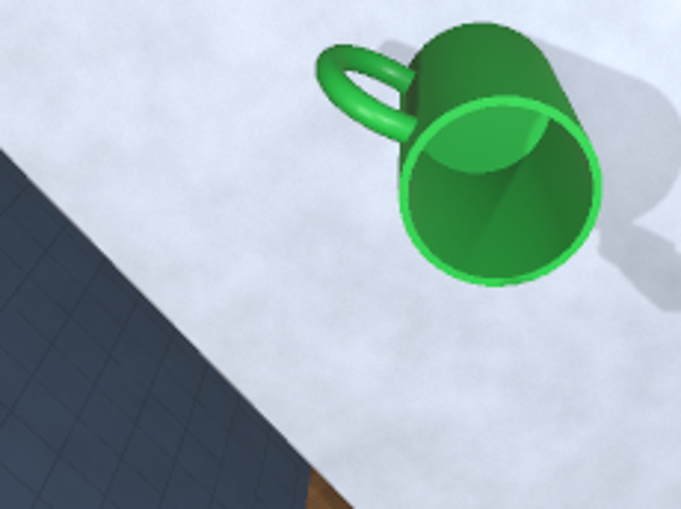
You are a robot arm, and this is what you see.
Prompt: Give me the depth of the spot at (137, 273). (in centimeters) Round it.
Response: 46 centimeters

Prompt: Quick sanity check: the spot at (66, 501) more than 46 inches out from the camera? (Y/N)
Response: N

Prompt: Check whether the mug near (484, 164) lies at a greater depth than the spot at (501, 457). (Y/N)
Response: N

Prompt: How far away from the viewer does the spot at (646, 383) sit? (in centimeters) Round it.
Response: 47 centimeters

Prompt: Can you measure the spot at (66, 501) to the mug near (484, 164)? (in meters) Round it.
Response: 0.60 meters

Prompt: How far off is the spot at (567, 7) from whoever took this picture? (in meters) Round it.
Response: 0.40 meters

